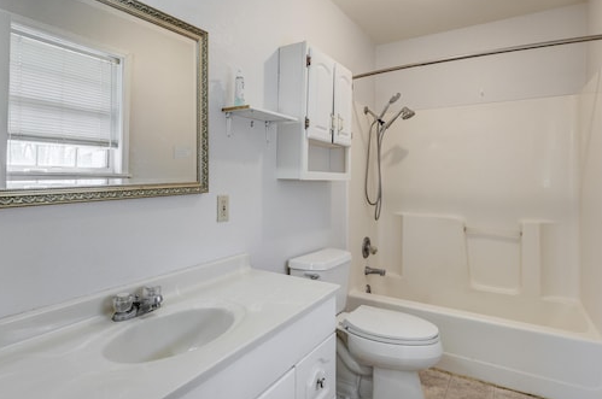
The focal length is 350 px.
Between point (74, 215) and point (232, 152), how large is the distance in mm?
690

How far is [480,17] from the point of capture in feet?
8.26

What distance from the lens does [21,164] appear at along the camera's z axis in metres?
0.89

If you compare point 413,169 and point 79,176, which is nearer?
point 79,176

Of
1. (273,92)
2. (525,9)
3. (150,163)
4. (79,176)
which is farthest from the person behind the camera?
(525,9)

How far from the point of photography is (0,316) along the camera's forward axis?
34.2 inches

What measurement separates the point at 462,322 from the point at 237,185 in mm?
1602

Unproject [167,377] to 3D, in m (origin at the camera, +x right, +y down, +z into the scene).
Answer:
(-0.28, 0.37, 0.75)

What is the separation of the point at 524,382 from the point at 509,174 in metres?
1.35

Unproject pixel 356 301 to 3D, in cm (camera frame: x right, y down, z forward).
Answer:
(37, 69, 243)

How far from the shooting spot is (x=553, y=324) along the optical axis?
2442 mm

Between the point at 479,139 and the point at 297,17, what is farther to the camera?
the point at 479,139

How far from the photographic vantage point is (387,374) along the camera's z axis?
1.77 meters

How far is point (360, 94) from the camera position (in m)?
2.75

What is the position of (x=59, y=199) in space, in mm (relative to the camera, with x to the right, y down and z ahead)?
(-665, -2, 959)

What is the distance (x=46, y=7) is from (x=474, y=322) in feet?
8.02

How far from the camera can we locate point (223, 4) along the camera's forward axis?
1.46 metres

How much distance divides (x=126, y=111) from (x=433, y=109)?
7.87 ft

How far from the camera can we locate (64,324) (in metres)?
0.97

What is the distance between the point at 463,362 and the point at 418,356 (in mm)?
746

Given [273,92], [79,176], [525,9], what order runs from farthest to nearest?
[525,9]
[273,92]
[79,176]

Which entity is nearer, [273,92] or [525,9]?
[273,92]

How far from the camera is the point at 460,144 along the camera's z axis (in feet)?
9.01
